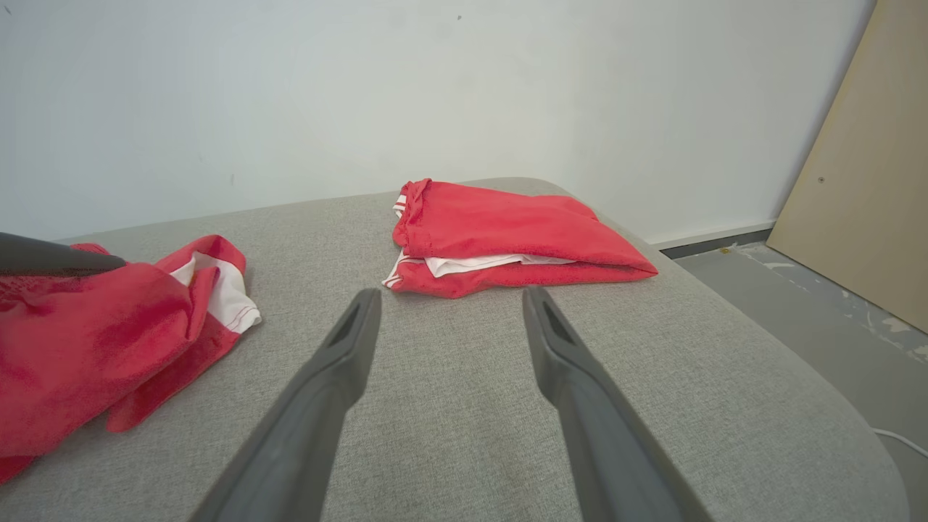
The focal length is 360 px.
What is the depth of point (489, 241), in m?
0.28
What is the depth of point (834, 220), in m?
0.81
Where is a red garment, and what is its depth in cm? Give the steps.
Pixel: (462, 222)
Opposite edges: (393, 233), (651, 264)
Span in pixels = √((651 - 393)² + (264 - 233)²) = 260 px
Actual span ≈ 22.6 cm
Distance = focal length · actual span / span in pixels = 360 · 22.6 / 260 = 31.3 cm
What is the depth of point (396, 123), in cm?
59.1
